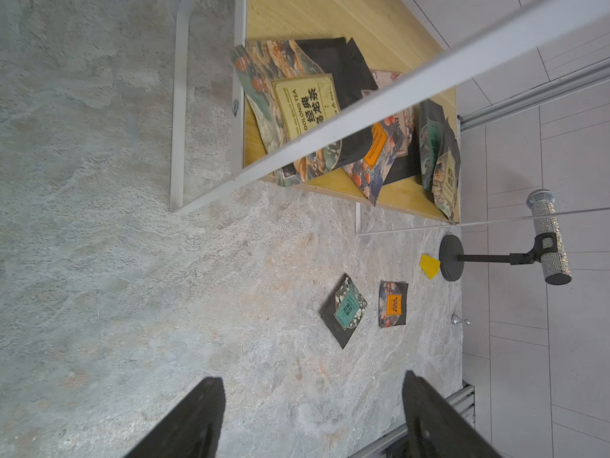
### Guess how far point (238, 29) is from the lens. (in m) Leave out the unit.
0.152

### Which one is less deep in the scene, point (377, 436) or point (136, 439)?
point (136, 439)

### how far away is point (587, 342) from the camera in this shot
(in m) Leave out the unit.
0.522

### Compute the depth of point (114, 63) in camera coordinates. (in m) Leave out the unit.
0.249

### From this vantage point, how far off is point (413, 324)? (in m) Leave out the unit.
0.521

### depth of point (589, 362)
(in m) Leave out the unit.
0.516

